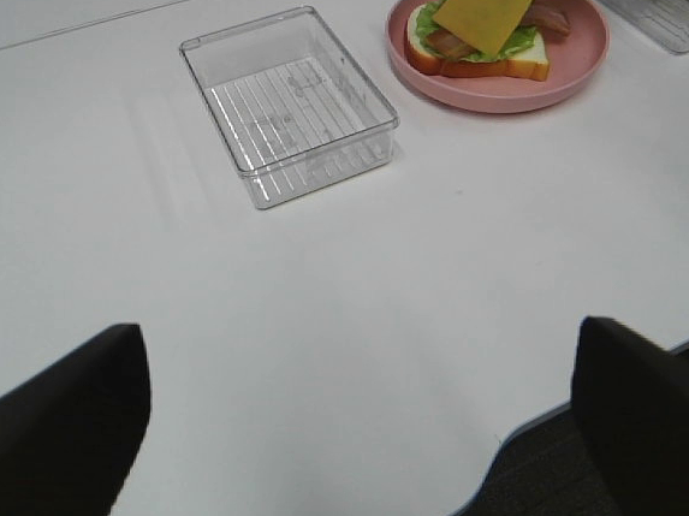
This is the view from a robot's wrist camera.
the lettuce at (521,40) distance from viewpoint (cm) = 55.3
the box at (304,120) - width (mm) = 137
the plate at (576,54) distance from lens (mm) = 572
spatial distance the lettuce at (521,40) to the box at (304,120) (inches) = 8.4
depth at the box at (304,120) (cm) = 54.1
